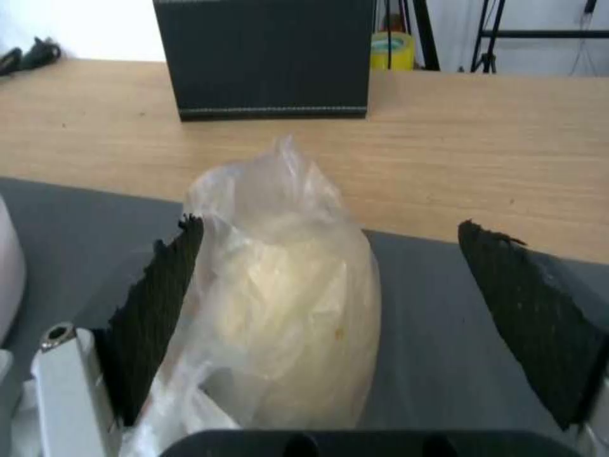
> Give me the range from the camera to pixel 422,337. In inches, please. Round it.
7 in.
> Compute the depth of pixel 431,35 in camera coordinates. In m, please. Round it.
Approximately 1.69 m.
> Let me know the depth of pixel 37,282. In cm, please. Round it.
The camera is 21 cm from pixel 37,282.
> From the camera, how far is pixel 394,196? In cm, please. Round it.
The depth is 25 cm.
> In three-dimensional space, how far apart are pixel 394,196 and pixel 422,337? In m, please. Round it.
0.10 m
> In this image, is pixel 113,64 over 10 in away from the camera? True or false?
True
